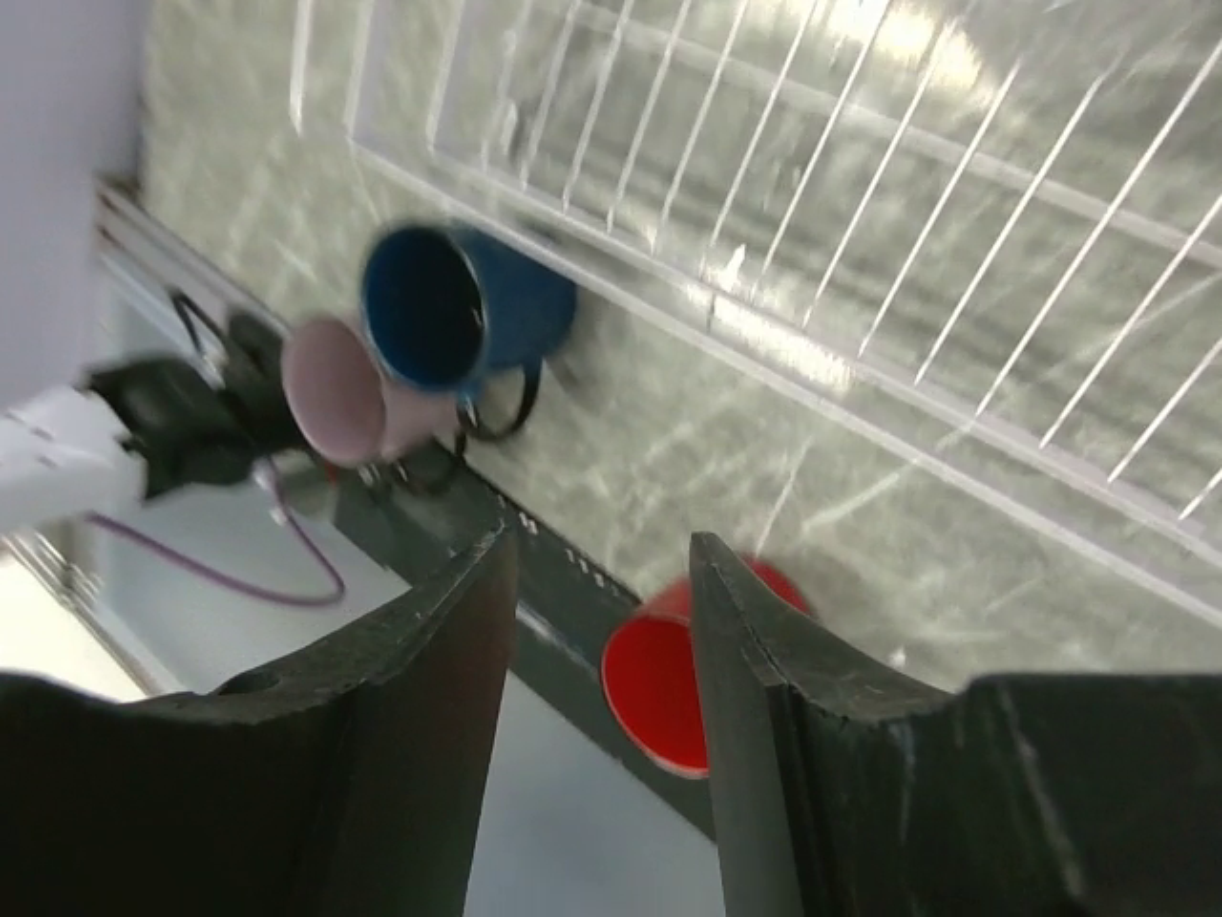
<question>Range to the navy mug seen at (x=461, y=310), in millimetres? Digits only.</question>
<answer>450</answer>
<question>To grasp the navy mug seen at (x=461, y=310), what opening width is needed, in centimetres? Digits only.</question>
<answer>10.5</answer>
